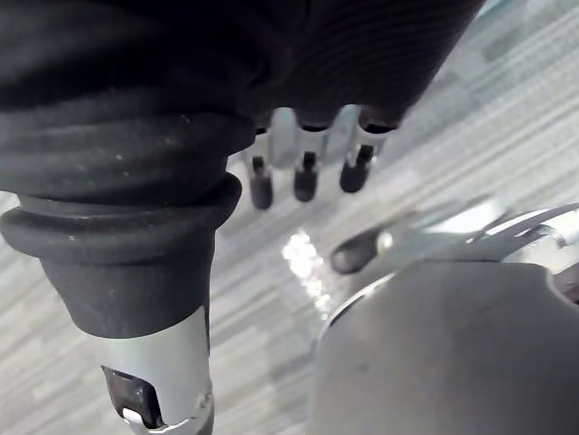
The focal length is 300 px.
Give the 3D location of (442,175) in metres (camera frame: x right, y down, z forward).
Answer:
(0.258, -0.069, 0.517)

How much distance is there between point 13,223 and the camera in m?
0.059

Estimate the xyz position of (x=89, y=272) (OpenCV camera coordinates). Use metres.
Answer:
(-0.044, 0.012, 0.063)

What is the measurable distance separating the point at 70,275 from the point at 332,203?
509mm

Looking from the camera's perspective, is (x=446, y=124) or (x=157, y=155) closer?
(x=157, y=155)

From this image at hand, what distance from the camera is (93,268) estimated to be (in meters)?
0.063

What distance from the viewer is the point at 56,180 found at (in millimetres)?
48

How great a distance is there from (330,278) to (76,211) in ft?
1.707

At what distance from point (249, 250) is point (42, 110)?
558 mm

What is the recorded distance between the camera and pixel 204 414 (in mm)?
90

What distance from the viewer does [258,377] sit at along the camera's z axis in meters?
0.579

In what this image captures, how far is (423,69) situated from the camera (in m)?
0.094

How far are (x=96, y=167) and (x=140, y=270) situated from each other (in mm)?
26

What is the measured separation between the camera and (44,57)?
0.036 metres

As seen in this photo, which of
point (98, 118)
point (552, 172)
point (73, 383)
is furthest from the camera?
point (73, 383)

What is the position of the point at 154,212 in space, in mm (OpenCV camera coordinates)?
(-27, -1, 59)

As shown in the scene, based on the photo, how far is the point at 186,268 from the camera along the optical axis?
7.1 centimetres

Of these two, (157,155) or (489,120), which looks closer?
(157,155)

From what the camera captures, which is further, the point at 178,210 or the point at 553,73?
the point at 553,73

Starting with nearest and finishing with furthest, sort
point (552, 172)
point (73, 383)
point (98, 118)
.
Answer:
point (98, 118) → point (552, 172) → point (73, 383)

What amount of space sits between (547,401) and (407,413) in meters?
0.056

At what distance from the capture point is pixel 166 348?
0.075 m

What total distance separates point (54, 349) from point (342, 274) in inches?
29.92
